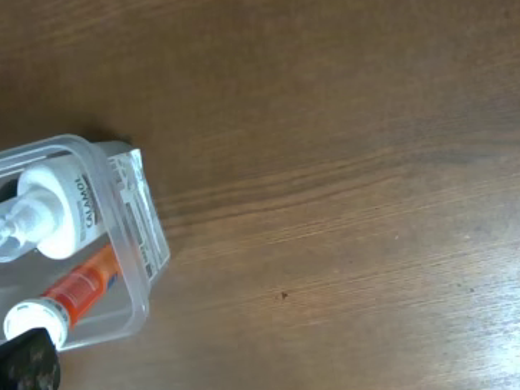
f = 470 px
How far to the left or right of where the gripper is pointing is the container near (135, 200) (m)?
left: 0.106
What's the z-distance of the container near (135, 200) from the camera (m)? Leave out the unit.
0.336
